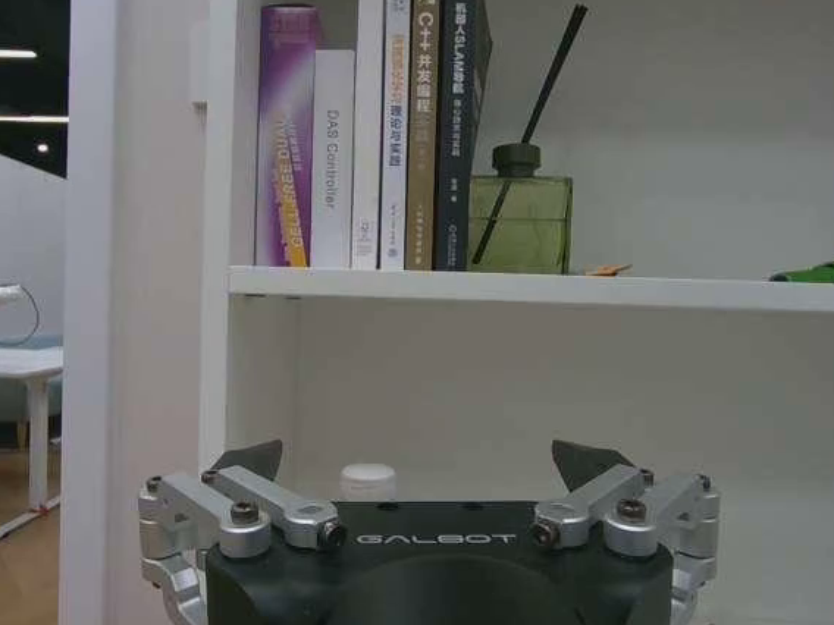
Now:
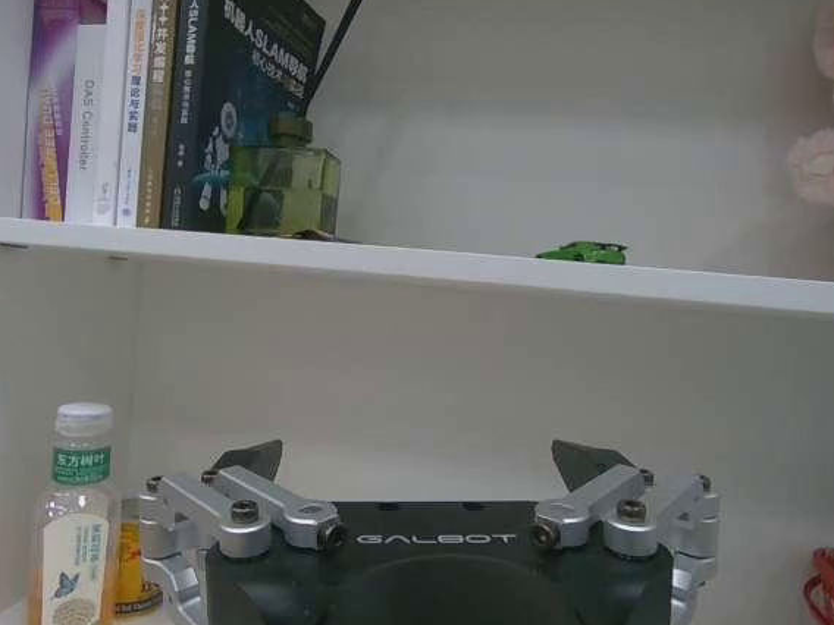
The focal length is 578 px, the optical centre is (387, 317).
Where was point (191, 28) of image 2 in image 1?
[458, 55]
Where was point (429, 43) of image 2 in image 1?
[599, 66]
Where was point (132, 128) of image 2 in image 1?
[395, 162]
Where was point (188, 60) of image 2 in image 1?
[457, 89]
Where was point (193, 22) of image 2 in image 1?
[459, 49]
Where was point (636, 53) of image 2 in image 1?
[799, 75]
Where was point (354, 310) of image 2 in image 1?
[538, 336]
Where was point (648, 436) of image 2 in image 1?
[829, 436]
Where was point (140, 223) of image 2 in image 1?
[409, 264]
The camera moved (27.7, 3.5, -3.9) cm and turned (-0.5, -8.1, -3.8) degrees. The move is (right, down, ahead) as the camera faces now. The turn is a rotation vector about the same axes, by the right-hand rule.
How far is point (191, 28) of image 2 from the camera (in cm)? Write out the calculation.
Same point in image 1: (458, 55)
Lens distortion: small
Corrected for the turn = (458, 55) rotated by (0.5, 8.1, 3.8) degrees = (562, 49)
Shift in x = 562 - 191 = 371 px
Pixels from centre = 562 - 387 = 175 px
Depth = (focal length * move right - pixels from centre * move ahead) / shift = (578 * 27.7 - 175 * (-3.9)) / 371 = (16010.6 - (-682.5)) / 371 = 16693.1 / 371 = 45.0 cm
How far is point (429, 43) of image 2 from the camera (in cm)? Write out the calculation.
Same point in image 1: (599, 66)
Lens distortion: small
Corrected for the turn = (599, 66) rotated by (0.5, 8.1, 3.8) degrees = (717, 61)
Shift in x = 717 - 429 = 288 px
Pixels from centre = 717 - 387 = 330 px
Depth = (focal length * move right - pixels from centre * move ahead) / shift = (578 * 27.7 - 330 * (-3.9)) / 288 = (16010.6 - (-1287)) / 288 = 17297.6 / 288 = 60.1 cm
